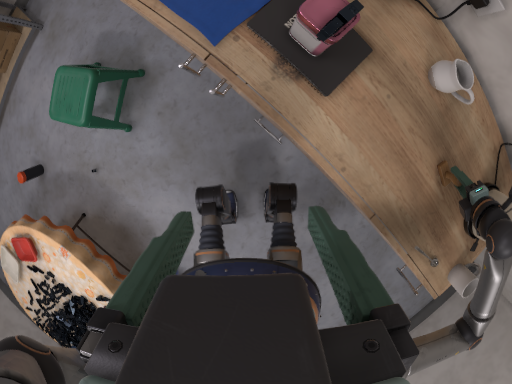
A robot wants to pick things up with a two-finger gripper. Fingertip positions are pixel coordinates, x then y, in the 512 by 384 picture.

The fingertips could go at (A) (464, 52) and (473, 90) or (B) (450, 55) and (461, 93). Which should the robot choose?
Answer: B

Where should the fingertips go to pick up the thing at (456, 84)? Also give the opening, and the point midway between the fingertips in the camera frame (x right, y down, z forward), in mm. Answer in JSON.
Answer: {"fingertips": [[450, 55], [457, 95]], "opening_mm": 86, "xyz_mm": [413, -243, 344]}

